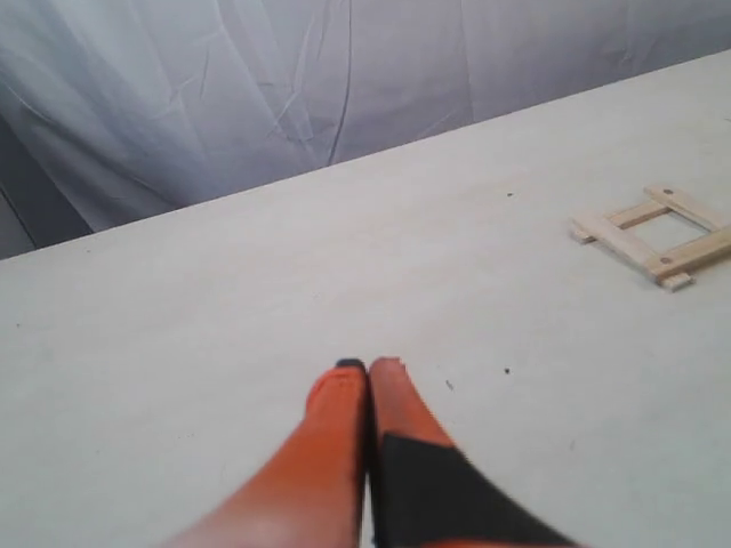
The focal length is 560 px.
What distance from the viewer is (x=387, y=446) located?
8.2cm

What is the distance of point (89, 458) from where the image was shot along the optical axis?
379mm

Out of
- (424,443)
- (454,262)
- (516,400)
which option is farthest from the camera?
(454,262)

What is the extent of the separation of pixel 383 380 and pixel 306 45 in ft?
2.399

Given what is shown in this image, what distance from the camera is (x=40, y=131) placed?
2.734 ft

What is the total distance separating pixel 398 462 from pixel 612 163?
1.873 feet

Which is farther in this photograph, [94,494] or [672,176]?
[672,176]

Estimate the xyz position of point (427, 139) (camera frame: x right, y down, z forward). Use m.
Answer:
(0.082, -0.140, 0.725)

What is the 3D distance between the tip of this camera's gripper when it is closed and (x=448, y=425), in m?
0.243

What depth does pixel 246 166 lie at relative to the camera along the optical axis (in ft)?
2.754

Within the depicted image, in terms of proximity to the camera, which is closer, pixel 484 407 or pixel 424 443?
pixel 424 443

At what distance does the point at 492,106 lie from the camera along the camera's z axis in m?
0.882

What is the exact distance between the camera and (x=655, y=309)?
0.394 metres

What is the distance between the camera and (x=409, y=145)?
0.722 metres

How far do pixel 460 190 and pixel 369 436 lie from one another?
0.512 meters

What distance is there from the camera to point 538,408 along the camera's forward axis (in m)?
0.342

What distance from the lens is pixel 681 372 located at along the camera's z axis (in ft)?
1.133

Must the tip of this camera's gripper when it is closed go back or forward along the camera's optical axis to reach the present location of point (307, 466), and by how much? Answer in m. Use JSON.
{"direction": "back", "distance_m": 0.044}

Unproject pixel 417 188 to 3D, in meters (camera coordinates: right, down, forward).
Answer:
(0.058, -0.066, 0.615)

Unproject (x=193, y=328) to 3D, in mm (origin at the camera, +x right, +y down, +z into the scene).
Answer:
(-144, 67, 477)

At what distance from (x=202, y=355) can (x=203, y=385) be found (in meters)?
0.034

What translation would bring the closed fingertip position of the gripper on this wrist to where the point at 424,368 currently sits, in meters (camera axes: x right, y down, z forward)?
(0.040, 0.050, 0.267)

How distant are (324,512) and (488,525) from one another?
1.8 centimetres

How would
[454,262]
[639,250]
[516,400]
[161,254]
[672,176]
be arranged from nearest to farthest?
[516,400] → [639,250] → [454,262] → [672,176] → [161,254]

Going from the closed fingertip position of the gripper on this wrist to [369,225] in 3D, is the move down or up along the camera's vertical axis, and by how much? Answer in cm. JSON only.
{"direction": "up", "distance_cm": 5.5}

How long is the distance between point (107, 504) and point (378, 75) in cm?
64.2

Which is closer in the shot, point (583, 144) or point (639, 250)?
point (639, 250)
